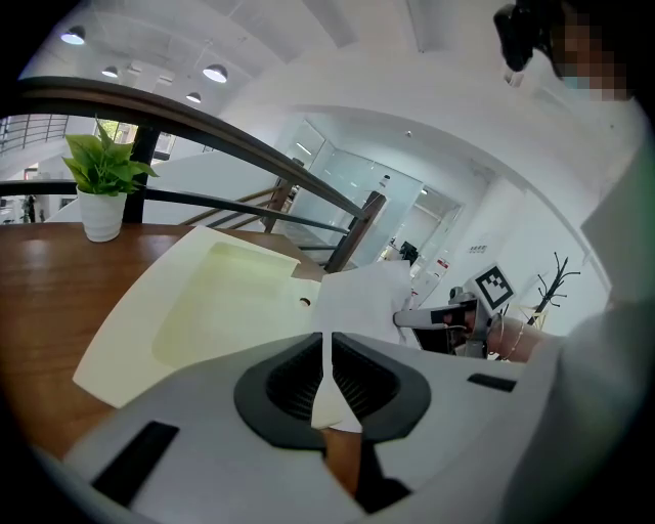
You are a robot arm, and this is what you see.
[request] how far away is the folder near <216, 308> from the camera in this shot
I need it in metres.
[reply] 0.210 m from the camera.
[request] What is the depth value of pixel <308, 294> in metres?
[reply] 0.369 m.
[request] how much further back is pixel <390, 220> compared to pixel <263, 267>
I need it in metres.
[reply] Pixel <390, 220> is farther by 2.901 m.
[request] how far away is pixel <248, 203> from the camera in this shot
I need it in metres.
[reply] Depth: 1.975 m.
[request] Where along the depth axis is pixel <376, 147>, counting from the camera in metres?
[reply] Looks like 3.024 m.
